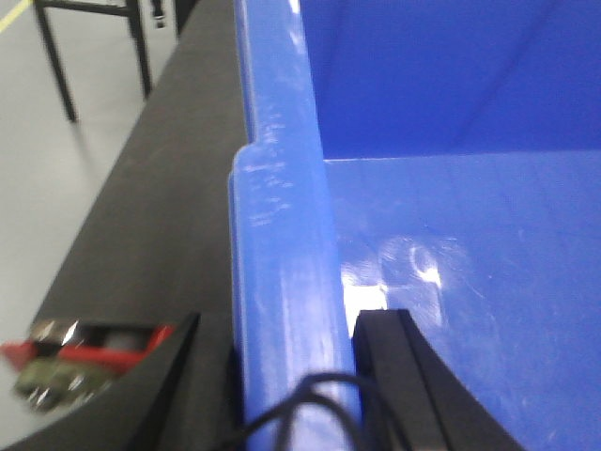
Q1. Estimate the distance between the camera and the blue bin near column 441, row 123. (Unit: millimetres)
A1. Looks like 301 millimeters.

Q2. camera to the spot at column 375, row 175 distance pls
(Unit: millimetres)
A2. The spot at column 375, row 175 sits about 322 millimeters away.

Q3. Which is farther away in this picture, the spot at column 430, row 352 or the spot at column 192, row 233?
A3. I think the spot at column 192, row 233.

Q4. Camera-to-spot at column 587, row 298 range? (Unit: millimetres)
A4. The depth is 292 millimeters.

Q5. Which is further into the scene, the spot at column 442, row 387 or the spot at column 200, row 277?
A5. It's the spot at column 200, row 277.

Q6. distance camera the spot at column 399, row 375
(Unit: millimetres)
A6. Estimated at 84 millimeters.

